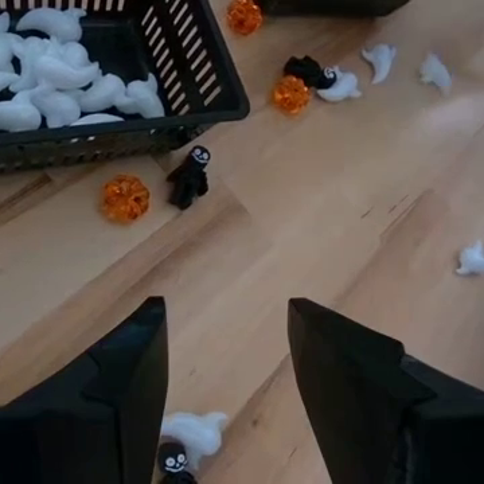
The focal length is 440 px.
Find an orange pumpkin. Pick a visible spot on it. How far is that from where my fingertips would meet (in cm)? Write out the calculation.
Where the fingertips would meet: at (237, 321), depth ≈ 11.0 cm
Orange pumpkin: at (124, 196), depth ≈ 21.1 cm
Forward = object depth - fingertip depth = 21.1 - 11.0 = 10.1 cm
Right of the fingertips ≈ -4.5 cm
Down from the fingertips ≈ -4.3 cm
Straight-line distance = √(forward² + right² + down²) = √(10.1² + (-4.5)² + (-4.3)²) = 11.9 cm
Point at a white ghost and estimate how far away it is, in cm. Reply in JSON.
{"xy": [196, 433], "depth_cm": 18.7}
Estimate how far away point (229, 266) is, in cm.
23.0
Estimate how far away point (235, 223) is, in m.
0.239
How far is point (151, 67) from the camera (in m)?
0.243
